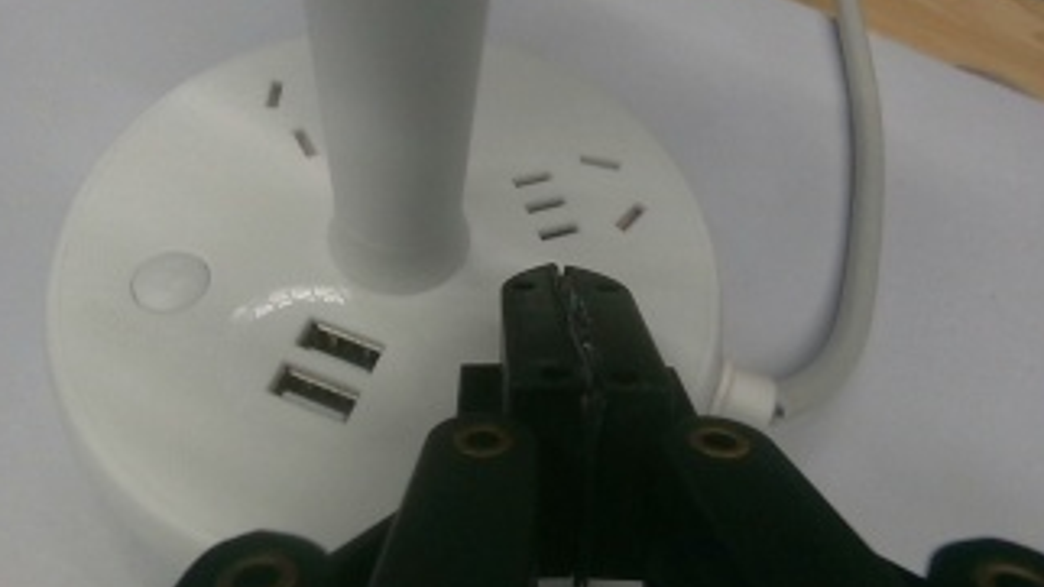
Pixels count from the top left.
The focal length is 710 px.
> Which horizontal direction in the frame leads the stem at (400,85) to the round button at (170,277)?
left
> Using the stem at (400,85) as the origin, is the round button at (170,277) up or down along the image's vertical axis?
down
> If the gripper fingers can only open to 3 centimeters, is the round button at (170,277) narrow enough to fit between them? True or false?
True
